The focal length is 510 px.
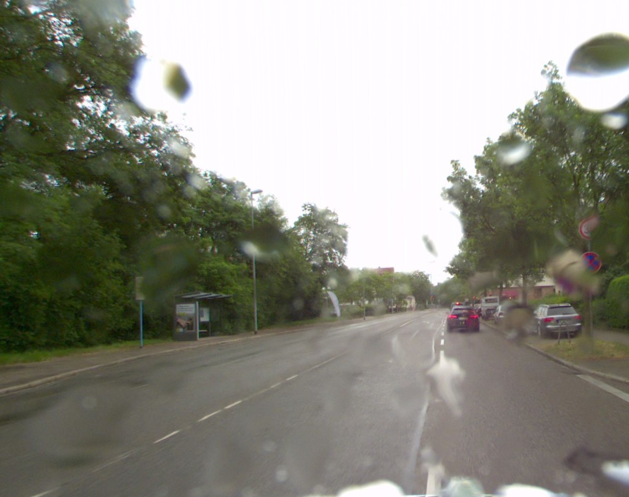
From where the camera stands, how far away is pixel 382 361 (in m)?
13.7

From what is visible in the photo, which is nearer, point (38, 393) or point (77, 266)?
point (38, 393)

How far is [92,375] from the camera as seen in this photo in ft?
55.2

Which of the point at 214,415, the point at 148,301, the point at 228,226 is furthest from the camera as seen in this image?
the point at 228,226

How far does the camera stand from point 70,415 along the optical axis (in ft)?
30.1

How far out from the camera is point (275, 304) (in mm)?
50114

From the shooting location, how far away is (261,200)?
4585cm

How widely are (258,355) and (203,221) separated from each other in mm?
24357

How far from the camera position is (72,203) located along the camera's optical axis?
22506mm

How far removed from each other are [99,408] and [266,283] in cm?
3458

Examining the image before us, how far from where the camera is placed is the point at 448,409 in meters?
7.03

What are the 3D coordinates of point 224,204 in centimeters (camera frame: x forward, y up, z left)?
(4432, 328, 655)

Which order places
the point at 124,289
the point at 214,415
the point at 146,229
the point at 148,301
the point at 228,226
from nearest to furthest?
1. the point at 214,415
2. the point at 124,289
3. the point at 148,301
4. the point at 146,229
5. the point at 228,226

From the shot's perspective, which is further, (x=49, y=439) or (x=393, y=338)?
(x=393, y=338)

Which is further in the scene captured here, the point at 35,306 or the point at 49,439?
the point at 35,306

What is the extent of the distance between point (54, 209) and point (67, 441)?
15.0 metres

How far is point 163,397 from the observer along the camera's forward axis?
1018cm

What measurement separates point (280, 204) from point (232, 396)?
122ft

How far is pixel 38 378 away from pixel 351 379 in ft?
31.2

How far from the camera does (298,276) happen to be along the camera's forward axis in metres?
49.6

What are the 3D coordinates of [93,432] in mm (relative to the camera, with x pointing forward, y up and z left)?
(7409, -2426, 2777)

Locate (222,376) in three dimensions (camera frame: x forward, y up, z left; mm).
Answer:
(13038, -3107, 2096)

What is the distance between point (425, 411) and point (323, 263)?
4971 cm
